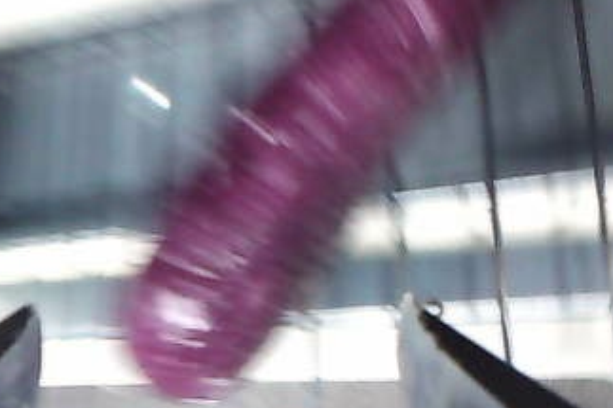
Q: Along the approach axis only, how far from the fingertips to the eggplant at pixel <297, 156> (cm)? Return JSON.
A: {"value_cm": 5.5}
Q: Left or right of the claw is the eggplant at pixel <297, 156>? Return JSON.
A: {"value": "right"}
